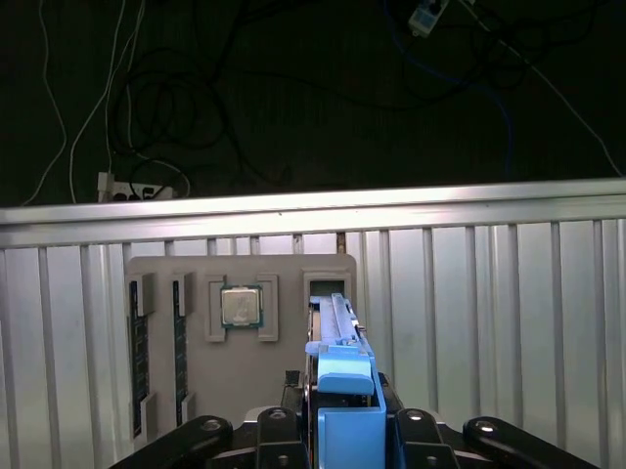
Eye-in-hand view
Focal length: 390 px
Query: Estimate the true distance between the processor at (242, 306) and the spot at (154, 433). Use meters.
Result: About 0.138 meters.
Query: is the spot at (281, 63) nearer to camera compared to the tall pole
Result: I'd need a view that shows the tall pole, and this one doesn't.
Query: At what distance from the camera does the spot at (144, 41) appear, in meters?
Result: About 1.190 meters.
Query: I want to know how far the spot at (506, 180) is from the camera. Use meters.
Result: About 1.200 meters.
